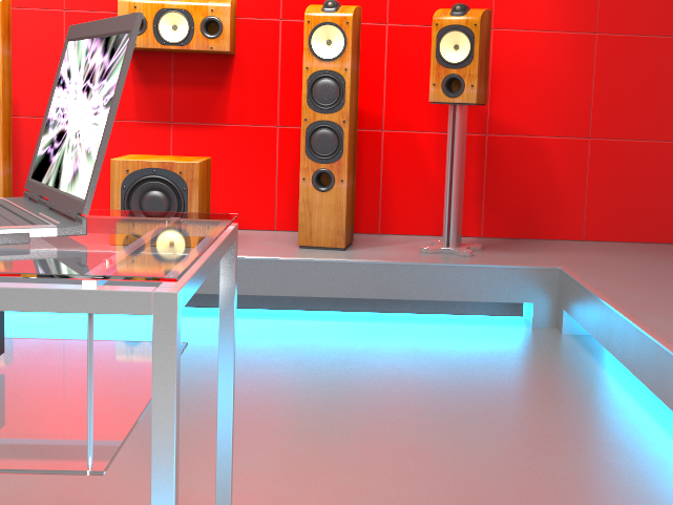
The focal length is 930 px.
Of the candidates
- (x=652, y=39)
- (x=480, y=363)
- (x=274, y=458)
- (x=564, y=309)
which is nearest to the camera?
(x=274, y=458)

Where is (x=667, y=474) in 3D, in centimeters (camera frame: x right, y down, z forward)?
(81, 54, 227)

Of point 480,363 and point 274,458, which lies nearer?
point 274,458

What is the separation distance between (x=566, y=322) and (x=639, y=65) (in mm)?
1475

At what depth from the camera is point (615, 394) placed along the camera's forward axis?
2.90m

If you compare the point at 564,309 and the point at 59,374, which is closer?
the point at 59,374

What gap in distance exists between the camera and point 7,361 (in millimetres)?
1391

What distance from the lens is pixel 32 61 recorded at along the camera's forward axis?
4380mm

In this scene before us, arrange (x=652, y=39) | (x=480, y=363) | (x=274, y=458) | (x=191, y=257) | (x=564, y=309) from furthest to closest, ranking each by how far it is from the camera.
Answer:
(x=652, y=39), (x=564, y=309), (x=480, y=363), (x=274, y=458), (x=191, y=257)

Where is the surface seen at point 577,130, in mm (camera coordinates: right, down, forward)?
(1163, -586, 4410)

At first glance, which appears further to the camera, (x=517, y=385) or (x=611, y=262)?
(x=611, y=262)

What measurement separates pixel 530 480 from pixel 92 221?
4.33 feet

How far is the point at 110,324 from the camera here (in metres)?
3.61

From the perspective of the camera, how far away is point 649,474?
227cm

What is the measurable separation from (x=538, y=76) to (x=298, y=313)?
163cm

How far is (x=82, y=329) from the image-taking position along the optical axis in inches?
139

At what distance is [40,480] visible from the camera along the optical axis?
7.11ft

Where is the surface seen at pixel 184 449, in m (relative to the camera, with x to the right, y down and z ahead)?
(-0.38, 0.49, 2.37)

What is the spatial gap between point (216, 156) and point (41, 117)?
0.83 meters

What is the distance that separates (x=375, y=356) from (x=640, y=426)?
3.23ft

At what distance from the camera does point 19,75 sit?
439 cm

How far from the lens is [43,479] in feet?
7.13

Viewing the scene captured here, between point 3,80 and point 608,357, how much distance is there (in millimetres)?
2661
